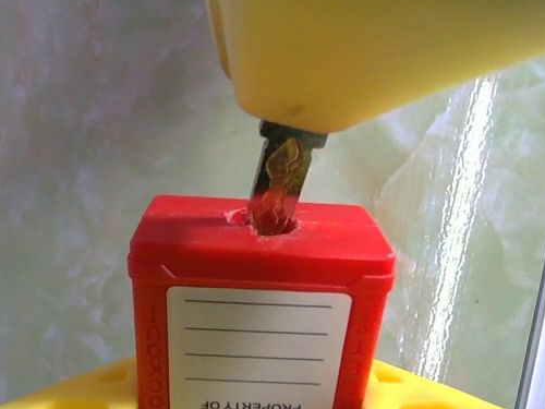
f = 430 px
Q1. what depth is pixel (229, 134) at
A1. around 19 centimetres

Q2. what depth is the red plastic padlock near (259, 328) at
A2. around 6 centimetres

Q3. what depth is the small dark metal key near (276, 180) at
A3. around 6 centimetres

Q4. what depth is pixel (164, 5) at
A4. around 20 centimetres

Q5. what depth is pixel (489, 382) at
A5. around 18 centimetres

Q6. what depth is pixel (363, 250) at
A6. around 6 centimetres

